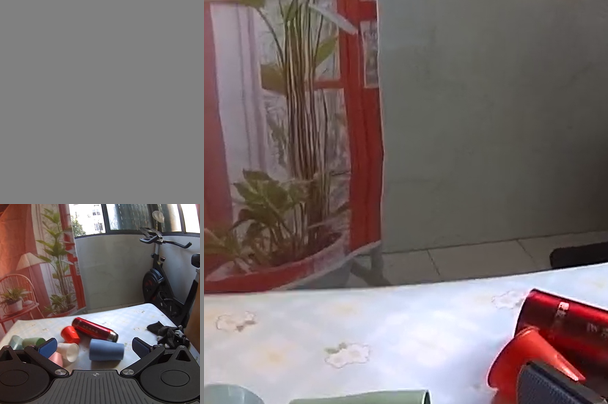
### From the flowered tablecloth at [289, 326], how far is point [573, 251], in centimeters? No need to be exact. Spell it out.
one hundred twenty centimetres

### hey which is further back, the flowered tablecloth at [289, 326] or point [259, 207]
point [259, 207]

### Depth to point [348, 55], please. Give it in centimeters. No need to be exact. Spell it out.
one hundred ten centimetres

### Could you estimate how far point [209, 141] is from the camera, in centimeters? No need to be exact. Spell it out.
ninety-three centimetres

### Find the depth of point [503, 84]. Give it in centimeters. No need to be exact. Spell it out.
one hundred fifty-one centimetres

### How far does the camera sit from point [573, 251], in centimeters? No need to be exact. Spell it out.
one hundred fifty-eight centimetres

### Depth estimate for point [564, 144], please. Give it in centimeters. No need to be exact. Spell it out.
one hundred sixty-two centimetres

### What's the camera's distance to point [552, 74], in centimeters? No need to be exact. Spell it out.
one hundred fifty-three centimetres

